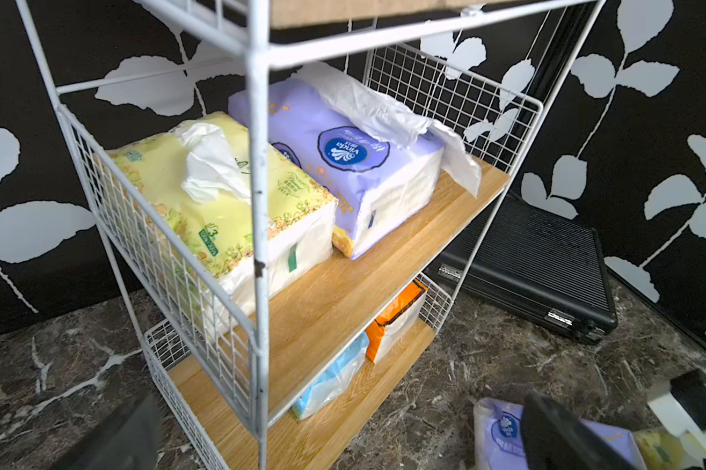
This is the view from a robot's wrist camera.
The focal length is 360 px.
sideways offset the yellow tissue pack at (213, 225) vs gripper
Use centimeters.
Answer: left by 6.7 centimeters
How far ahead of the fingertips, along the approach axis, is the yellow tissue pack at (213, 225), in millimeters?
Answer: 98 millimeters
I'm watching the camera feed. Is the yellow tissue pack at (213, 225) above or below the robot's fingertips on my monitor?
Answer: above
